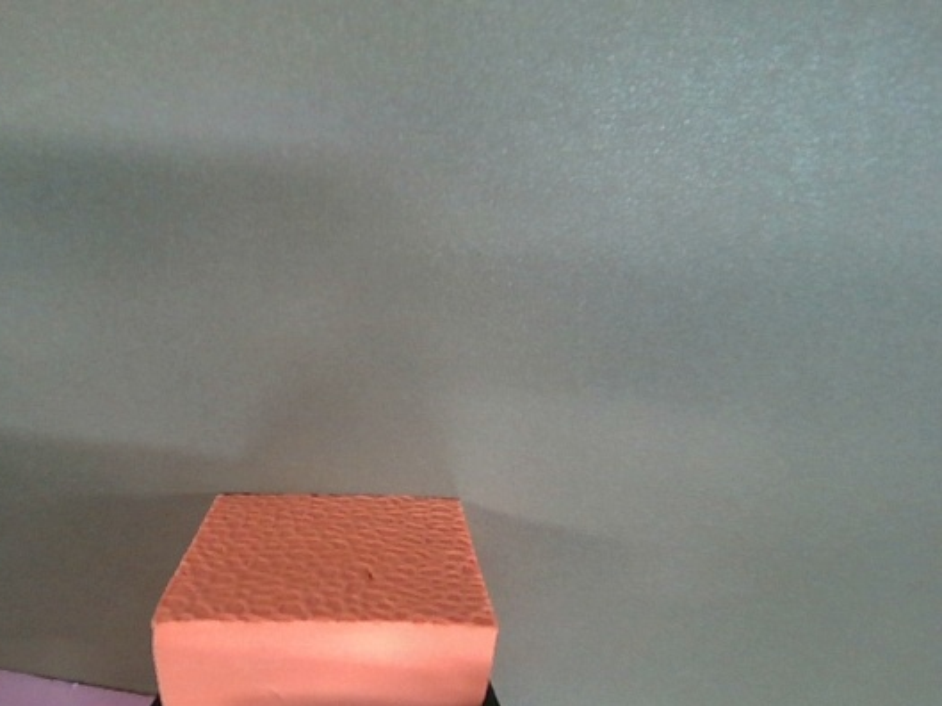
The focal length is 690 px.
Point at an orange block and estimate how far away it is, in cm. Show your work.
Pixel: (326, 628)
Edges: (157, 675), (488, 675)
Span in pixels = 488 - 157 = 331 px
Real span ≈ 5.8 cm
Depth = focal length × real span / span in pixels = 690 × 5.8 / 331 = 12.1 cm
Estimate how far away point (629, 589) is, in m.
0.180
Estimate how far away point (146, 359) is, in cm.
16.0
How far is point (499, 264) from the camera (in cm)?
15.1
